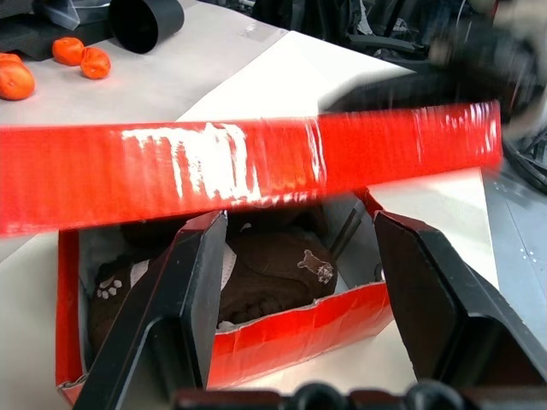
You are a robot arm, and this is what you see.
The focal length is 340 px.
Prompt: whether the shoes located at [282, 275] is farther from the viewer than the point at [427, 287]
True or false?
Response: true

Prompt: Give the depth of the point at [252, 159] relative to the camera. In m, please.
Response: 0.120

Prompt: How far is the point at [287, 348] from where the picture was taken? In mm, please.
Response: 178

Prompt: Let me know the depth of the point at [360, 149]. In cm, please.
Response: 13.5

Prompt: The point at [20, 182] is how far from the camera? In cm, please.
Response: 9.7

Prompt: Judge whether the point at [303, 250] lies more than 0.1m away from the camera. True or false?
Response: true

